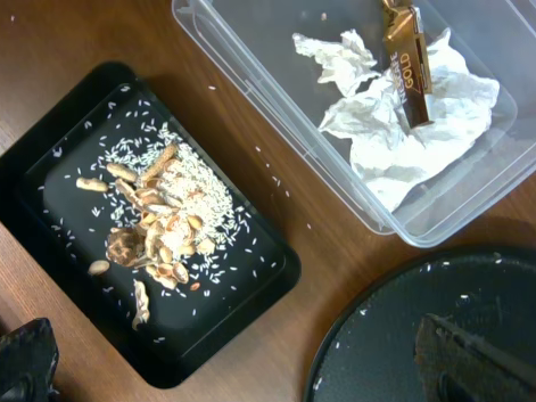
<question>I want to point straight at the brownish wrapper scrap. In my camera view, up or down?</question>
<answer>up</answer>
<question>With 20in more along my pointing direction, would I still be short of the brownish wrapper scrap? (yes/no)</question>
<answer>no</answer>
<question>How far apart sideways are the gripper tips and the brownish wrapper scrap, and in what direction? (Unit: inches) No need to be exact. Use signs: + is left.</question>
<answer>-6</answer>
